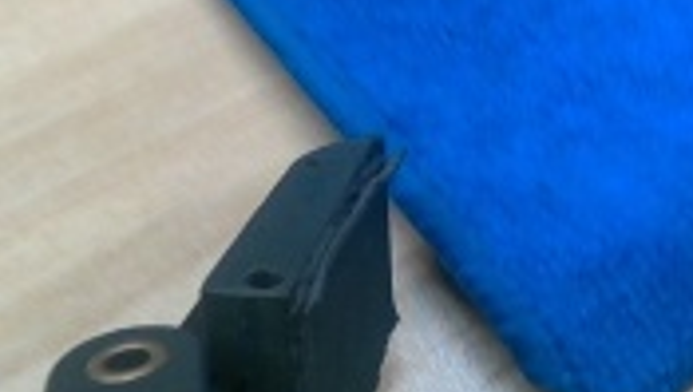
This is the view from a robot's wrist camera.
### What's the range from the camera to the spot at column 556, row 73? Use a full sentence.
The spot at column 556, row 73 has a depth from the camera of 0.132 meters.

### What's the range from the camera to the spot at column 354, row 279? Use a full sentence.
The spot at column 354, row 279 has a depth from the camera of 0.082 meters.

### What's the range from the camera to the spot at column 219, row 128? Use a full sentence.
The spot at column 219, row 128 has a depth from the camera of 0.133 meters.

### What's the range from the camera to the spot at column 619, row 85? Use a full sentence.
The spot at column 619, row 85 has a depth from the camera of 0.130 meters.

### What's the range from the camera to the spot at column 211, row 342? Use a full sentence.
The spot at column 211, row 342 has a depth from the camera of 0.072 meters.

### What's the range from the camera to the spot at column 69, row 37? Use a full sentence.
The spot at column 69, row 37 has a depth from the camera of 0.142 meters.

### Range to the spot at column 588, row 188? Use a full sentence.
In camera coordinates, the spot at column 588, row 188 has a depth of 0.123 meters.

